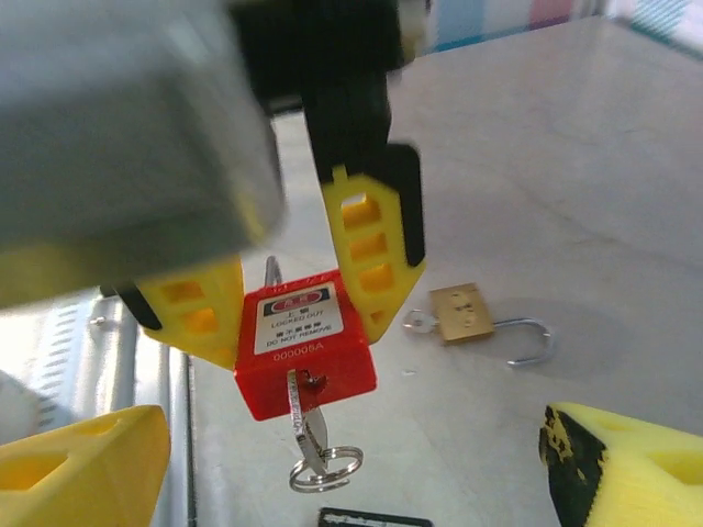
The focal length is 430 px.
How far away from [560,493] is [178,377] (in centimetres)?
31.6

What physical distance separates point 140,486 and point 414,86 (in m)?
0.638

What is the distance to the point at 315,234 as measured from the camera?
43.8cm

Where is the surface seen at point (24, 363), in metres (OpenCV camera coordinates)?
(-0.280, 0.086, 0.371)

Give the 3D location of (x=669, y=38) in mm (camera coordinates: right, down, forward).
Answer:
(491, -344, 651)

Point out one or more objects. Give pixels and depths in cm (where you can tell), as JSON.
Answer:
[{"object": "small brass padlock", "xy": [460, 312], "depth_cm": 33.6}, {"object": "silver key", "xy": [309, 423], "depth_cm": 11.6}, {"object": "split ring", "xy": [327, 467]}]

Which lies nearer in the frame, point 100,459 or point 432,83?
point 100,459

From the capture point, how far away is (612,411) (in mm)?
288

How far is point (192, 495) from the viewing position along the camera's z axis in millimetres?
283

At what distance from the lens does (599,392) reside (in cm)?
29.7

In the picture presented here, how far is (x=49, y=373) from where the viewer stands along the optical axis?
36.1 cm

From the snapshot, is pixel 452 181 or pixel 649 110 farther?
pixel 649 110

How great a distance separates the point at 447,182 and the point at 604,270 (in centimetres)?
17.9

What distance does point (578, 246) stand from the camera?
388 mm

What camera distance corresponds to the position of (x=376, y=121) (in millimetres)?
100

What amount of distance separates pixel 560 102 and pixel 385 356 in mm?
432

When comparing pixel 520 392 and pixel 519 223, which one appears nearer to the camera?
pixel 520 392

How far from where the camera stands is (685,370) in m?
0.301
